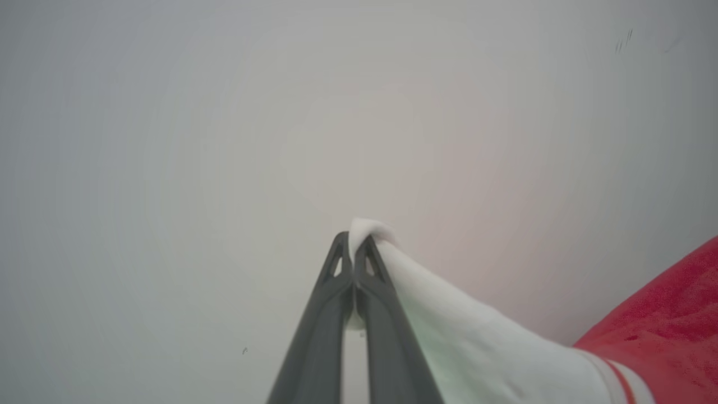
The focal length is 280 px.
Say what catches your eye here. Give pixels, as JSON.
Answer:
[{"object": "red jersey-style garment", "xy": [477, 331]}]

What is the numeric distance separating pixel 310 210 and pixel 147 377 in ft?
0.832

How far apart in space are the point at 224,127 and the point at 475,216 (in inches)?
13.90

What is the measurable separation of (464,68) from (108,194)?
0.453 meters

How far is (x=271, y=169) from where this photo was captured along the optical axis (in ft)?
1.066

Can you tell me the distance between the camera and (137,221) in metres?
0.296

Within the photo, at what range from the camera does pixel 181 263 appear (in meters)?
0.280

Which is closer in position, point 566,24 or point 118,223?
point 118,223

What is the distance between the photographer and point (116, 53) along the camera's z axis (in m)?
0.295

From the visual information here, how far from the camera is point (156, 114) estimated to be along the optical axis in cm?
30.5

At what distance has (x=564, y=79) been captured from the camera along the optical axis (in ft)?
1.236

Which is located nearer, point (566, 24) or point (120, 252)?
point (120, 252)

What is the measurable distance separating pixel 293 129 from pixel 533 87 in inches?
12.93

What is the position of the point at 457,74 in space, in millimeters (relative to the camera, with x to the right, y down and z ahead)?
(129, -155, 354)

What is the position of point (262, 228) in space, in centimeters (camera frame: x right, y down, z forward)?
(-10.9, 4.0, 31.5)

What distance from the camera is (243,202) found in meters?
0.315

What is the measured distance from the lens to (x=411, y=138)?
35.6cm
